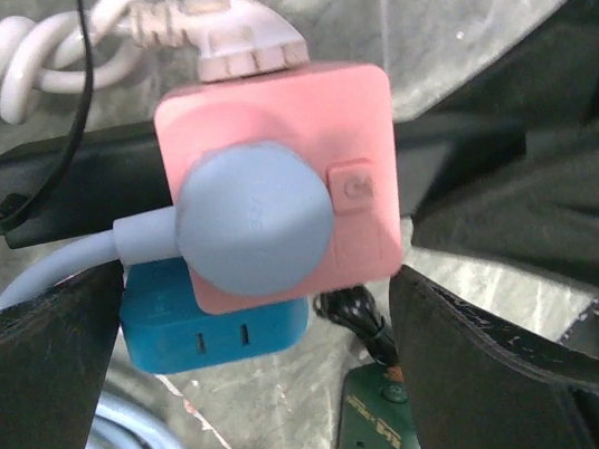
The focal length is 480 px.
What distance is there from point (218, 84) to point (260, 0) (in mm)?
80

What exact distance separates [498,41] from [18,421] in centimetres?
26.8

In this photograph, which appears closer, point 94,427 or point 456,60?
point 94,427

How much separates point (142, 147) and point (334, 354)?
0.165m

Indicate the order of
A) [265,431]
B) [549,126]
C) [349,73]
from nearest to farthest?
1. [349,73]
2. [549,126]
3. [265,431]

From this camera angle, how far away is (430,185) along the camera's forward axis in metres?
0.150

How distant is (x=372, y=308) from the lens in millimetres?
241

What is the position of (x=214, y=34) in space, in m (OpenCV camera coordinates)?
(-0.023, -0.052, 0.129)

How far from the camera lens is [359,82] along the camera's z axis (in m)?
0.120

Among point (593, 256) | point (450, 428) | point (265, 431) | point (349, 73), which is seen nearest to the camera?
point (450, 428)

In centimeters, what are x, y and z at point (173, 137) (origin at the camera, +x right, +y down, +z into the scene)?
(-3.0, -2.1, 11.5)

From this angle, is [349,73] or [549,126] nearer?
[349,73]

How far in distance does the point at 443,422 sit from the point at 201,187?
7.2cm

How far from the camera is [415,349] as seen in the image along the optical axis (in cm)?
12.0

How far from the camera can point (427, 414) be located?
0.368 ft

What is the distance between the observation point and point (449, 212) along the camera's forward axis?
0.473 ft

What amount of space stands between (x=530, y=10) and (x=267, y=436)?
0.872 ft

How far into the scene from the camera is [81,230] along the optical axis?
13.3 centimetres

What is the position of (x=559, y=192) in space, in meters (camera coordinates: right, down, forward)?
(0.070, -0.009, 0.132)

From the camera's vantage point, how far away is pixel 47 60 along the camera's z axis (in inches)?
5.16

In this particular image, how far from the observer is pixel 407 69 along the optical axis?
23.1 centimetres

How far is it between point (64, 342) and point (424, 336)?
82mm

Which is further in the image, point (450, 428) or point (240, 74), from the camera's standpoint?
point (240, 74)
